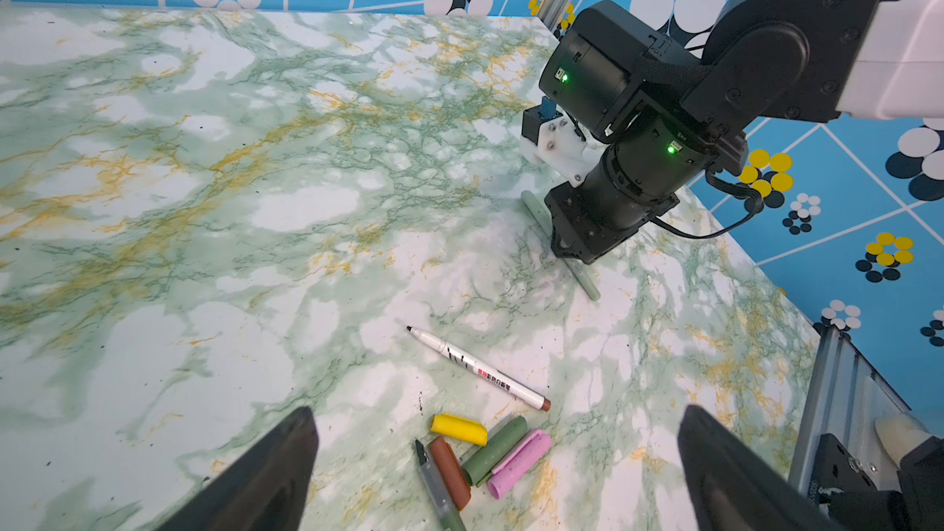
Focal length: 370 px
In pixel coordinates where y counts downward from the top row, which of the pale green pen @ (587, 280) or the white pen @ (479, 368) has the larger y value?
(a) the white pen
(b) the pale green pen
a
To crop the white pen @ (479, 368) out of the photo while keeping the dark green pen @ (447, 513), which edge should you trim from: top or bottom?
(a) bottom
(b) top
b
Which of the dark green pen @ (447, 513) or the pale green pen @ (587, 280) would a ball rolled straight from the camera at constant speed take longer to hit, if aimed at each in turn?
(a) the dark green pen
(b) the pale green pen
b
